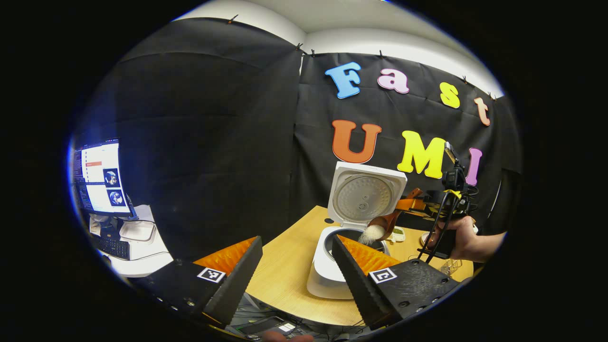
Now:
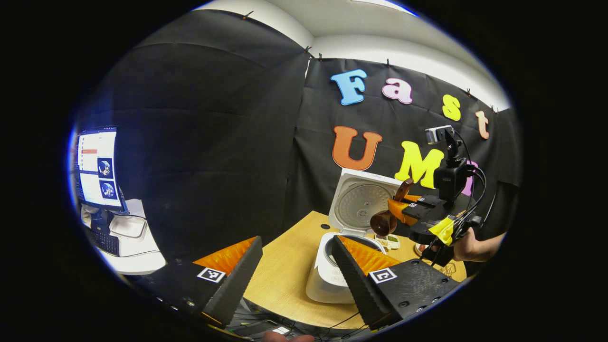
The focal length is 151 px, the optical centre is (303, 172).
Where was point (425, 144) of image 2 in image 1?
[426, 133]
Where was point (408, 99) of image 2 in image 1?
[405, 89]
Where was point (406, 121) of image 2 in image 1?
[404, 111]
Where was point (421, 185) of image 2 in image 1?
[425, 174]
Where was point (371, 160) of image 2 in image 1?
[372, 152]
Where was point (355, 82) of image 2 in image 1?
[350, 75]
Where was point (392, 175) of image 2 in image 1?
[394, 166]
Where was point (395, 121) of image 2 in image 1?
[394, 111]
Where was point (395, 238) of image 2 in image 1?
[400, 230]
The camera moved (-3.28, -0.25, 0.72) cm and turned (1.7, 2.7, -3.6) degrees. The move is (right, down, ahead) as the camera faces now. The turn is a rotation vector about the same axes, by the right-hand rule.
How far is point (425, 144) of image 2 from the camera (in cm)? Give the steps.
In image 1: (426, 133)
Lens distortion: too large to triangulate
Estimated depth ≈ 72.4 cm
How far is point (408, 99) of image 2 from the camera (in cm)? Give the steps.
In image 1: (405, 89)
Lens distortion: too large to triangulate
Estimated depth ≈ 72.2 cm
